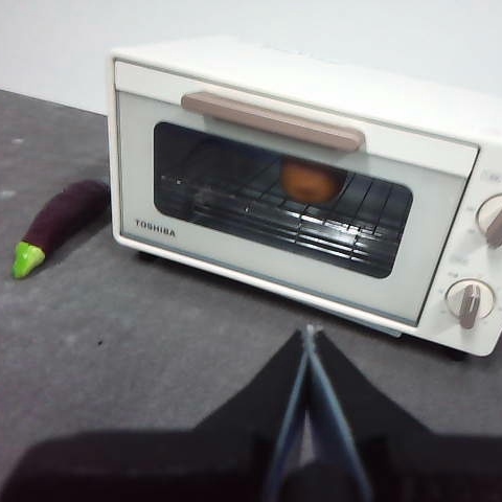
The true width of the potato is 0.033 m.
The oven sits 0.417 m from the camera.
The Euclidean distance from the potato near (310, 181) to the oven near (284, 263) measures 0.081 m.
